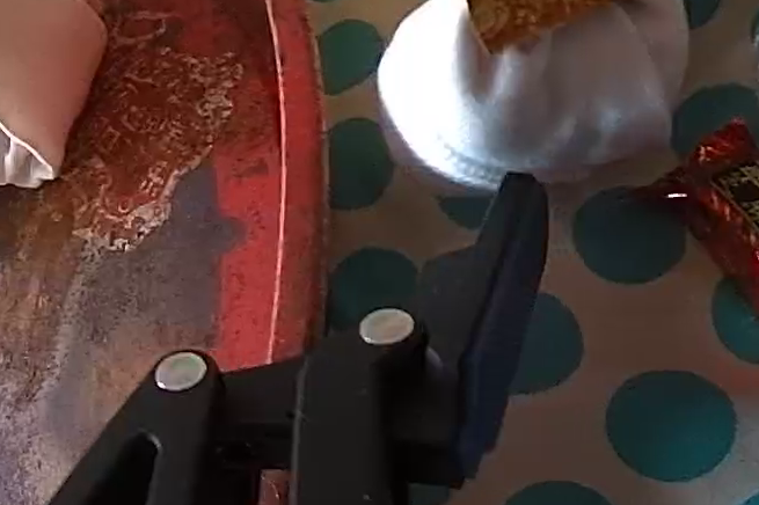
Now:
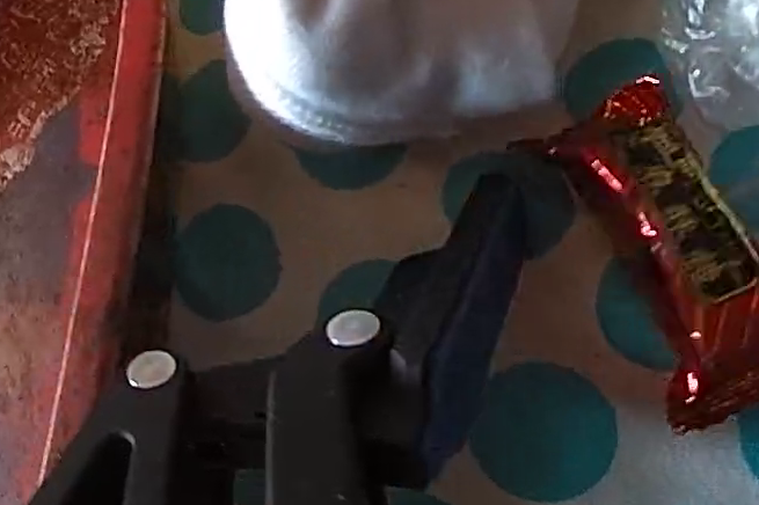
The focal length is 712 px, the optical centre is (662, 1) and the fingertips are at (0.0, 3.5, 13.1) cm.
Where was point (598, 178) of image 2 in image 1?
[709, 212]
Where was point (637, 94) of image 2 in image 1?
[727, 135]
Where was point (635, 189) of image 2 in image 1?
[745, 220]
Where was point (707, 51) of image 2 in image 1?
out of view
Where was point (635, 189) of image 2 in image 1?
[744, 220]
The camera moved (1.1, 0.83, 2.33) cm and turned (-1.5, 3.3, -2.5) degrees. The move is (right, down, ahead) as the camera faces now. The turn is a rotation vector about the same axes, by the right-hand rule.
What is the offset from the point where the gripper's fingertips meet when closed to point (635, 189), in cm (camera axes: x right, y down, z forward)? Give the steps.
Same point in image 1: (745, 220)
Lens distortion: too large to triangulate
Estimated depth ~ 11.6 cm
Right of the camera = (x - centre x) * depth / focal length = (635 - 662) * 11.6 / 712 = -0.4 cm
Down from the camera = (y - centre y) * depth / focal length = (189 - 1) * 11.6 / 712 = 3.1 cm
Offset = (right, down, depth) - fingertips = (-0.4, 3.1, 11.6) - (0.0, 3.5, 13.1) = (-0.4, -0.4, -1.5) cm
Would the fingertips close on that exact spot? yes
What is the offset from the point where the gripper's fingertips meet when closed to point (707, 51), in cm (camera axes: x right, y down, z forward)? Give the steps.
Same point in image 1: out of view, so can't triangulate
Estimated depth ~ 12.1 cm
Right of the camera = (x - centre x) * depth / focal length = (707 - 662) * 12.1 / 712 = 0.8 cm
Down from the camera = (y - centre y) * depth / focal length = (51 - 1) * 12.1 / 712 = 0.8 cm
Offset = (right, down, depth) - fingertips = (0.8, 0.8, 12.1) - (0.0, 3.5, 13.1) = (0.8, -2.7, -1.0) cm
Would the fingertips close on that exact spot? no
